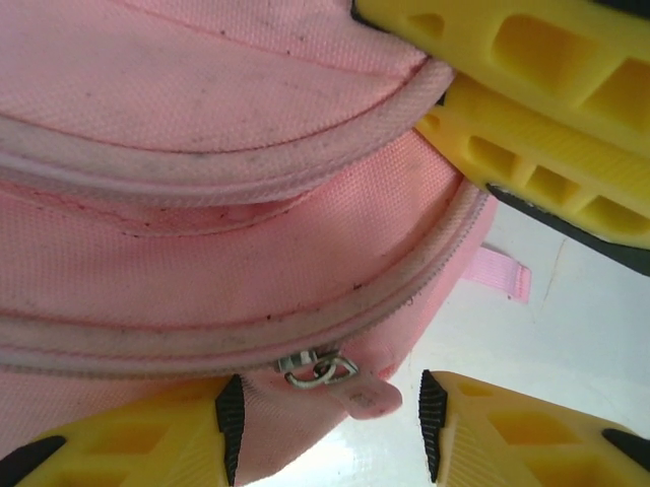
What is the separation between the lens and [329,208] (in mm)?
83

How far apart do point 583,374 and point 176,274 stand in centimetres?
35.2

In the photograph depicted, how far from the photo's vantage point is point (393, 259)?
0.089 m

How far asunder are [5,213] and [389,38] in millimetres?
66

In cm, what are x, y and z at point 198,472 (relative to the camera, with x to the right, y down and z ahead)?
(-2.1, 3.8, 6.5)

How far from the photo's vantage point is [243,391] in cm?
9.4

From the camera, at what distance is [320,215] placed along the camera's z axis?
0.270 ft

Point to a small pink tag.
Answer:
(371, 397)

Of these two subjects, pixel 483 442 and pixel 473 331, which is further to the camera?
pixel 473 331

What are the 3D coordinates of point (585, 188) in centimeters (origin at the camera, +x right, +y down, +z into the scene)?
(4.2, -0.9, 6.4)

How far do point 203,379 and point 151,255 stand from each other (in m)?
0.030

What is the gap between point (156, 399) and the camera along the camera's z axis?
76mm

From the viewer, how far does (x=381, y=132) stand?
0.065 m

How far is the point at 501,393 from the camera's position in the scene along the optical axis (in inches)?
3.01

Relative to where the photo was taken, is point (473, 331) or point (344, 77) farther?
point (473, 331)

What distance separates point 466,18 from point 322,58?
2.4 cm

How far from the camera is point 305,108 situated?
64mm

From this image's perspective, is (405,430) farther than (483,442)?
Yes
